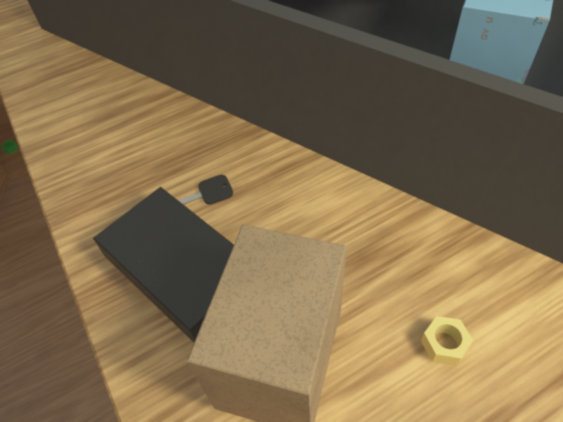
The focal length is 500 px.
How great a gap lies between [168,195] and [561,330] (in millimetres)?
287

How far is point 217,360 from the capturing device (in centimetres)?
23.9

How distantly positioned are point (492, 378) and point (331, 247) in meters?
0.14

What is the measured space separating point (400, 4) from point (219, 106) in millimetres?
246

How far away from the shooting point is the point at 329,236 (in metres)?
0.38

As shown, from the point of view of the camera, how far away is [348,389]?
0.31m

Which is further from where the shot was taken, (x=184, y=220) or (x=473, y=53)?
(x=473, y=53)

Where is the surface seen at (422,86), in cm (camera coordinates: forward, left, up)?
(31.7, -9.0, 7.9)

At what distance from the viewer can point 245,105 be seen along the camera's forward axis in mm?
443

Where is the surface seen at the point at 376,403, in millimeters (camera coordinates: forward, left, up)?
(303, -58, -117)

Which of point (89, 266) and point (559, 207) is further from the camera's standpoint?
point (89, 266)

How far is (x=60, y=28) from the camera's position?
1.790 ft

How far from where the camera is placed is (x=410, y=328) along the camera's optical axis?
13.02 inches

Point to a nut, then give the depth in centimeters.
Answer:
(452, 330), 32.0 centimeters

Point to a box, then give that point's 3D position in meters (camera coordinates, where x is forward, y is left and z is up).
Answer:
(501, 36), at (0.382, -0.169, 0.134)

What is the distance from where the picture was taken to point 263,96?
16.49 inches

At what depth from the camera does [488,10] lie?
0.37m

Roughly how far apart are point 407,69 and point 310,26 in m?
0.07

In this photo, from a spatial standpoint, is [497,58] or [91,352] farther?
[91,352]
